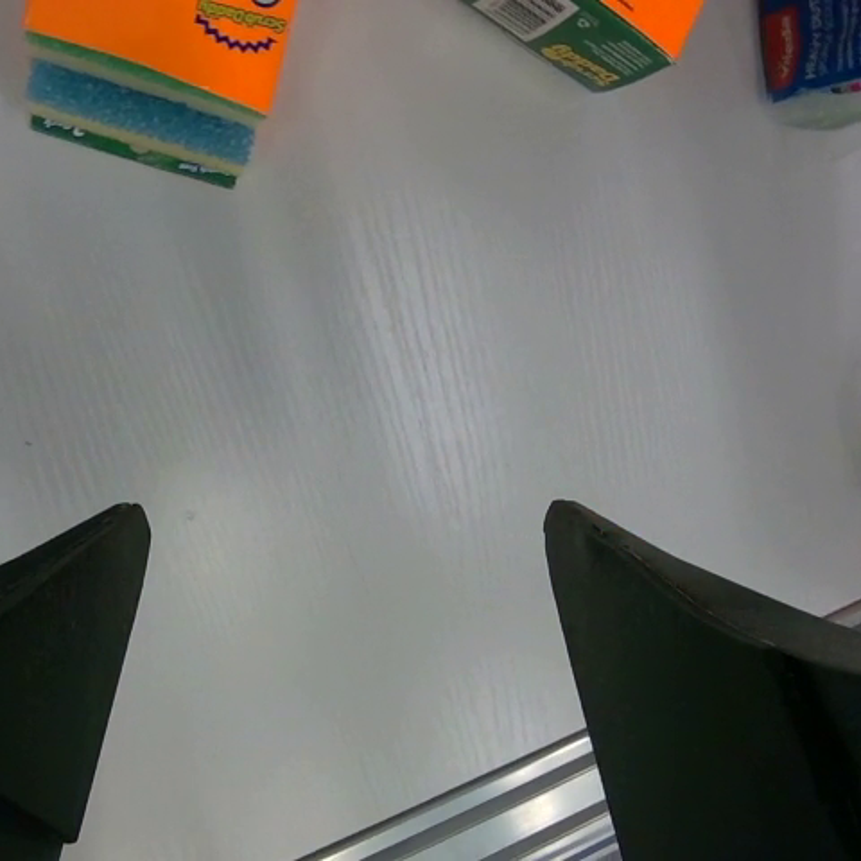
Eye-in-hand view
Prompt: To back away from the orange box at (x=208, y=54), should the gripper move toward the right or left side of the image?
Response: right

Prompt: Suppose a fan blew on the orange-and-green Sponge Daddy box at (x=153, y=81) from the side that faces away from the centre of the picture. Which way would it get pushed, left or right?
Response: right

